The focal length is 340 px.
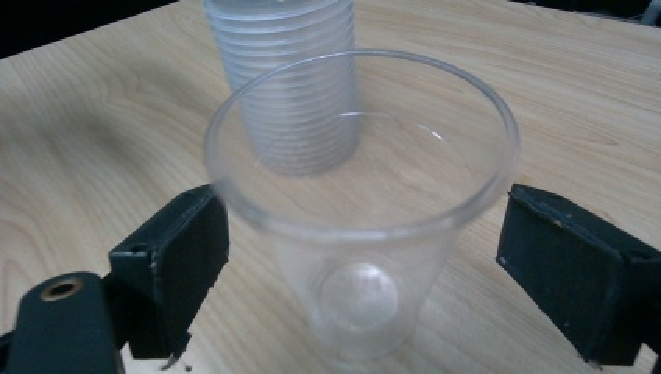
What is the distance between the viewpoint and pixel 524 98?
238 mm

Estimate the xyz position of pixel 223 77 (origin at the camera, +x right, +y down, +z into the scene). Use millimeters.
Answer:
(-93, -96, 296)

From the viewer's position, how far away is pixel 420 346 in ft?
0.429

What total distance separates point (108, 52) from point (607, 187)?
442mm

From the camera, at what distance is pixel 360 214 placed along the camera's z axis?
7.01 inches

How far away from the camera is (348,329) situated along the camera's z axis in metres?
0.121

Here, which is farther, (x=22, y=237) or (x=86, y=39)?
(x=86, y=39)

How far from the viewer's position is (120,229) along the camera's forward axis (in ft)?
0.602

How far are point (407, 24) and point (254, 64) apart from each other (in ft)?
0.819

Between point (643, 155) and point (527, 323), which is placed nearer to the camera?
point (527, 323)

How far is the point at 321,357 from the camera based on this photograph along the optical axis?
0.131 metres

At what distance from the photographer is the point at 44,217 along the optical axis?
19.4 centimetres

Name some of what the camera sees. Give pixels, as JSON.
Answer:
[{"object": "clear cup", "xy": [362, 226]}]

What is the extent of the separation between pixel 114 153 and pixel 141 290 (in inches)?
8.15

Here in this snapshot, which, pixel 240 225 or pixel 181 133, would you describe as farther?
pixel 181 133

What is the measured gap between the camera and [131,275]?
0.062 meters

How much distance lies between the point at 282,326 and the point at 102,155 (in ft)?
0.599

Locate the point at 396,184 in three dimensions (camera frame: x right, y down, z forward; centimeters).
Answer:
(3.7, -0.1, 19.0)
